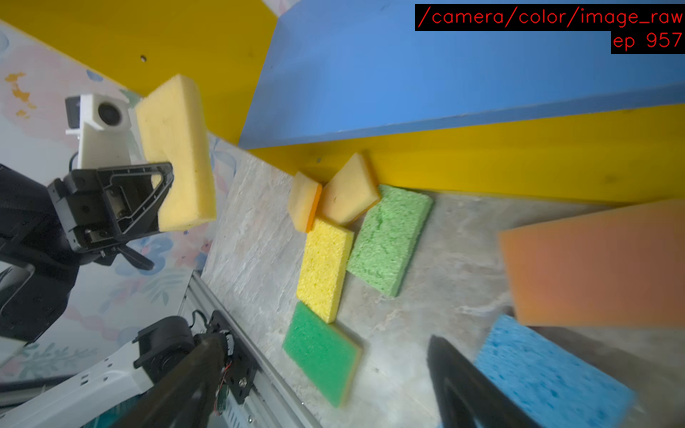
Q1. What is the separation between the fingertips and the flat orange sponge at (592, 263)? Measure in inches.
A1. 7.8 in

